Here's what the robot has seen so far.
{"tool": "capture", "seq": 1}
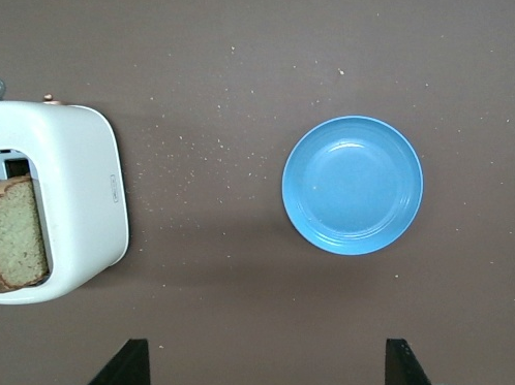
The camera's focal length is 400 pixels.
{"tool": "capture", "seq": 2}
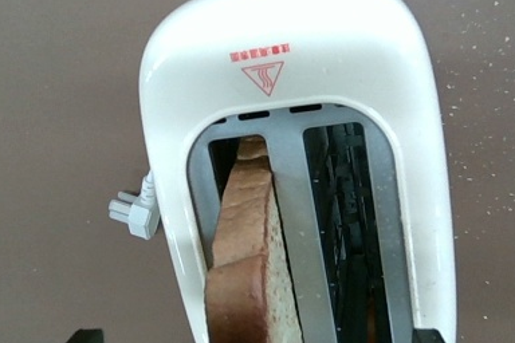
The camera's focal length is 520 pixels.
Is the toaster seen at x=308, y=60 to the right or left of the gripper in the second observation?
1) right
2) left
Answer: 1
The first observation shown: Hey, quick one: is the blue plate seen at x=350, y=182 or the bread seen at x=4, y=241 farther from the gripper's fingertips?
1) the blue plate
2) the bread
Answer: 1
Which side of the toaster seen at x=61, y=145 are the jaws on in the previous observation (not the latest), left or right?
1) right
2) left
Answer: 1
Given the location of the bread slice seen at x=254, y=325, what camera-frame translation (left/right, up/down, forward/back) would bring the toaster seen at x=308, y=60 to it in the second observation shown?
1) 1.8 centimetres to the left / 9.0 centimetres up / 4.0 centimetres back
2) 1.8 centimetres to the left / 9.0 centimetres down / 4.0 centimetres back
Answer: 2
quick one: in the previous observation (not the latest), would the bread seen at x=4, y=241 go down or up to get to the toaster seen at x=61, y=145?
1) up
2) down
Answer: 1
